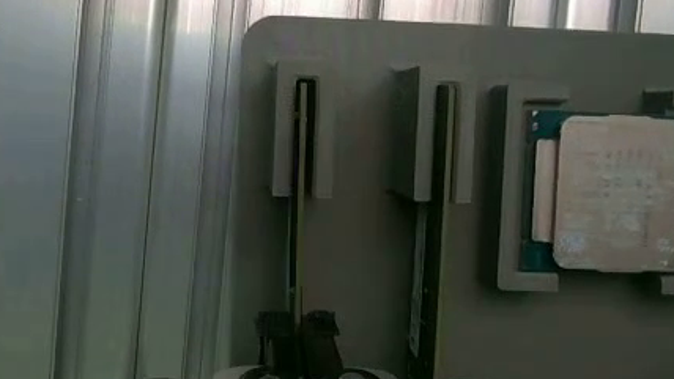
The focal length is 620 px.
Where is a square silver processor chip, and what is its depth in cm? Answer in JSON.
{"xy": [621, 194], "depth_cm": 17.0}
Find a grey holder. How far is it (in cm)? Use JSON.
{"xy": [367, 55], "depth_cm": 18.0}
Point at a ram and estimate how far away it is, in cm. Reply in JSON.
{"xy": [293, 191], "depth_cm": 16.2}
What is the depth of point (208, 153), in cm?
18.7
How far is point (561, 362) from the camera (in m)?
0.184
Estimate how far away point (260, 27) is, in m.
0.181
